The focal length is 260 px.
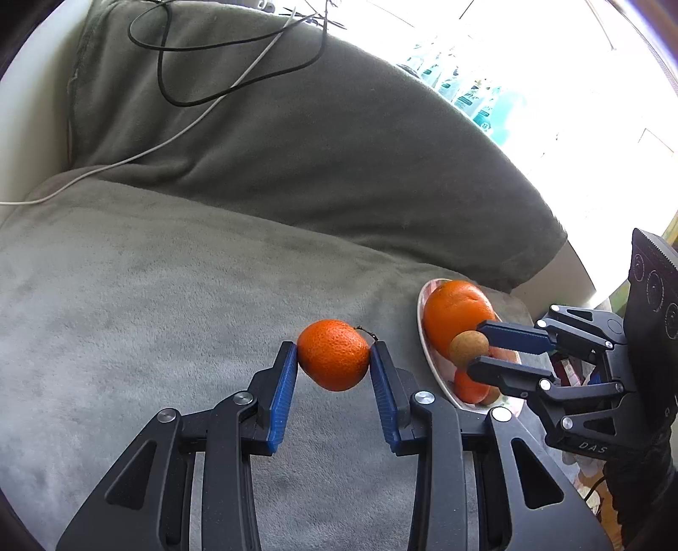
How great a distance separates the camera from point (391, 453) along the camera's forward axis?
0.506 feet

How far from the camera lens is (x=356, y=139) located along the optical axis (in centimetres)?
23.2

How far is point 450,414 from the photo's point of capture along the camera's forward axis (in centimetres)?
6.8

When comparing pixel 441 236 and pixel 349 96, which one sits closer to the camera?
pixel 349 96

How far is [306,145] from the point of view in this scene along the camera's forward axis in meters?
0.231

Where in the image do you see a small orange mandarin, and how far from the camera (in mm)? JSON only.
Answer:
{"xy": [334, 355], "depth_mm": 111}

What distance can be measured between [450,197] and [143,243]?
13.24 inches

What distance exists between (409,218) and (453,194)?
6.7 cm

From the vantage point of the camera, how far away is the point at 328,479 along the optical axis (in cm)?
12.6

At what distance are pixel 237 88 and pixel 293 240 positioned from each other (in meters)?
0.150

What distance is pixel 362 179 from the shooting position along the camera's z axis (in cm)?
26.9

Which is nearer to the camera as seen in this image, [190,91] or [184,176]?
[190,91]

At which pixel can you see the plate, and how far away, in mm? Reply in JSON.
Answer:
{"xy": [424, 335], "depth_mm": 209}

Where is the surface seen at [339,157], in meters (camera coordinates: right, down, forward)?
(0.006, -0.127, 0.246)

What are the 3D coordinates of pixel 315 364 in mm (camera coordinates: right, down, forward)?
(-8, 37, 112)

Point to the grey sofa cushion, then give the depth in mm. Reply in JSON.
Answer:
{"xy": [148, 297], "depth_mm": 144}

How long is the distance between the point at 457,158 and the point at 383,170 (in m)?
0.093

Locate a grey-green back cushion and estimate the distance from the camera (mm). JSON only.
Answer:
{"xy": [339, 148], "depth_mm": 239}

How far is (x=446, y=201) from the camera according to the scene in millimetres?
302

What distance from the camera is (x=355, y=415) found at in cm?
16.4
